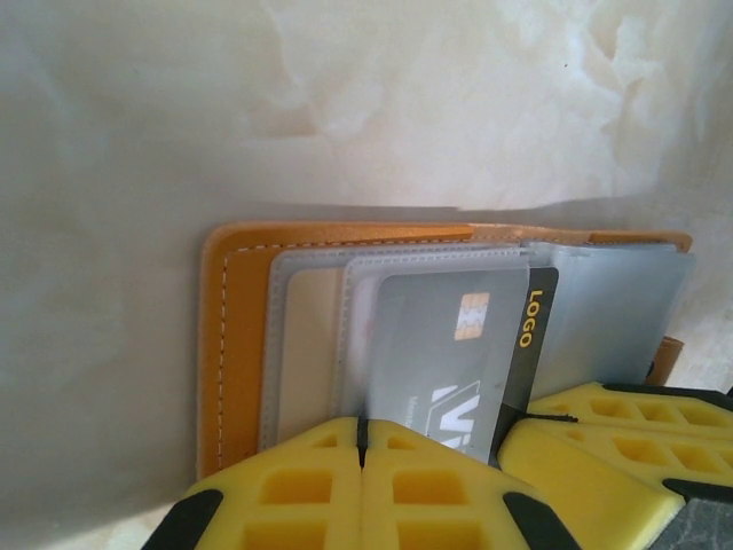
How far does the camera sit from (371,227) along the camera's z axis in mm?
87

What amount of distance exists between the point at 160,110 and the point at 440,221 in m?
0.060

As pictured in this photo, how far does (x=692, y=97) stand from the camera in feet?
0.462

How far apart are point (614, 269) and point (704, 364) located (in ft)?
0.596

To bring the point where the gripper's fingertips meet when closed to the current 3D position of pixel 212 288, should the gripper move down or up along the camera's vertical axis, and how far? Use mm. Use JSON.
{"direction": "up", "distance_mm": 33}

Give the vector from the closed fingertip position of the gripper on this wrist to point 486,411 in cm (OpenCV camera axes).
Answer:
(3.2, 0.0, 2.3)

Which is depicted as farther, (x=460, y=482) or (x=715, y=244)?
(x=715, y=244)

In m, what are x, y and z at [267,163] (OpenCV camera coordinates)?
(-0.015, -0.019, 0.073)

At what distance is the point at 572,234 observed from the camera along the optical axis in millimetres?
127

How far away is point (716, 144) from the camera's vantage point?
16.2 centimetres

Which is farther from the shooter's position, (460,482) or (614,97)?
(614,97)

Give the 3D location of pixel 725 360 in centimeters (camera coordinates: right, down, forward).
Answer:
(22.4, 5.0, 27.2)

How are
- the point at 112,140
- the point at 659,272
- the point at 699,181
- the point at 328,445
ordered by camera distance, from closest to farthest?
the point at 112,140, the point at 328,445, the point at 659,272, the point at 699,181

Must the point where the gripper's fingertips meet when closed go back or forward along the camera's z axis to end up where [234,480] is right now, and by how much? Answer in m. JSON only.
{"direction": "back", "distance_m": 0.028}

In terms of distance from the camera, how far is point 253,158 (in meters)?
0.072

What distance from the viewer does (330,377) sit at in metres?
0.089

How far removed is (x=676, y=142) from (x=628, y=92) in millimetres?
39

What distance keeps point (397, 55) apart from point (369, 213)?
0.029 m

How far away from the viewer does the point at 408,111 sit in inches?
3.34

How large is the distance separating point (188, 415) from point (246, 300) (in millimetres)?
25

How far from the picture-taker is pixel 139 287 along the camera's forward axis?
69 millimetres

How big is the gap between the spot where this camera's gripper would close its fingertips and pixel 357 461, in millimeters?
22

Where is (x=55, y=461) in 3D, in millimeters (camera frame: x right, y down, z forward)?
(-49, 29, 71)

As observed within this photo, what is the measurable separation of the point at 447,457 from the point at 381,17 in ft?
0.243

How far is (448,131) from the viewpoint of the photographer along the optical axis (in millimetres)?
92

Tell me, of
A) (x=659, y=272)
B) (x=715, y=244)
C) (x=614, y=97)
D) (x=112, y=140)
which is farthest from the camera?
(x=715, y=244)

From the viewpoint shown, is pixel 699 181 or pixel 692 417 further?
pixel 699 181
